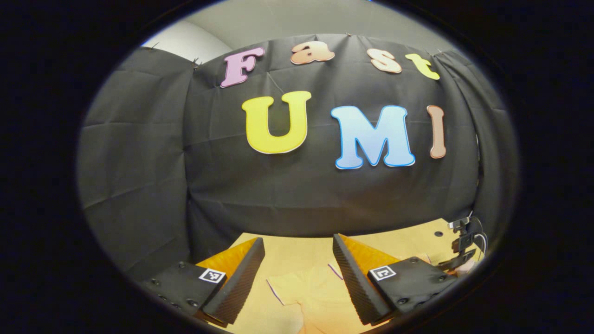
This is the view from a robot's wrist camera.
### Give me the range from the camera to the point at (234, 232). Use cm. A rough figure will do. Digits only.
78

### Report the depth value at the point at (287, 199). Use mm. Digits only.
712

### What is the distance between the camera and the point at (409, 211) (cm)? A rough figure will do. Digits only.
57

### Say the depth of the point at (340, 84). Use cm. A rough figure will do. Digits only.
64

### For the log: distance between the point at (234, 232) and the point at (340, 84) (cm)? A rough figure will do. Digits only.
113

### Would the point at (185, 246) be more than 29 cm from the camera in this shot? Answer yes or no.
yes

